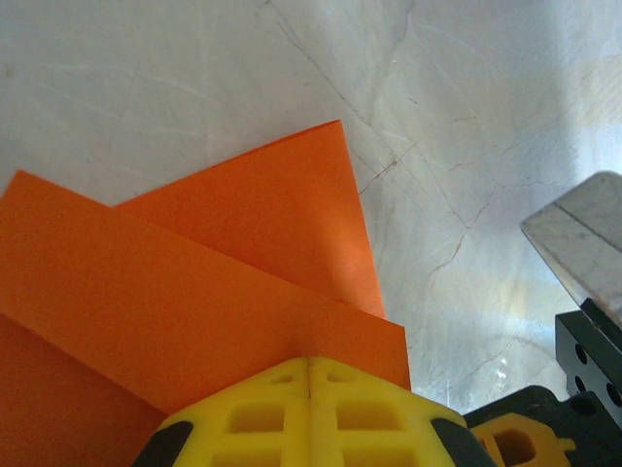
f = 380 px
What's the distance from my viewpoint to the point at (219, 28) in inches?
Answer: The point at (219, 28) has a depth from the camera of 3.0 inches.
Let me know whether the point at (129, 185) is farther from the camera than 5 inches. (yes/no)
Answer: no
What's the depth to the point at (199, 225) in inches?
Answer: By my estimate, the point at (199, 225) is 2.8 inches from the camera.
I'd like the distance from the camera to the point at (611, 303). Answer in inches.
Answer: The depth of the point at (611, 303) is 2.6 inches.
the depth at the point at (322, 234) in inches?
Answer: From the lens, the point at (322, 234) is about 3.6 inches away.
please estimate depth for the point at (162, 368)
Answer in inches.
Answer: Along the camera's viewing axis, the point at (162, 368) is 2.6 inches out.
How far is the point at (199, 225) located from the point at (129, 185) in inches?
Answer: A string stretched from the point at (199, 225) to the point at (129, 185) would measure 0.5 inches.
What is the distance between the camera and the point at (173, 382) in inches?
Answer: The camera sees the point at (173, 382) at a depth of 2.6 inches.
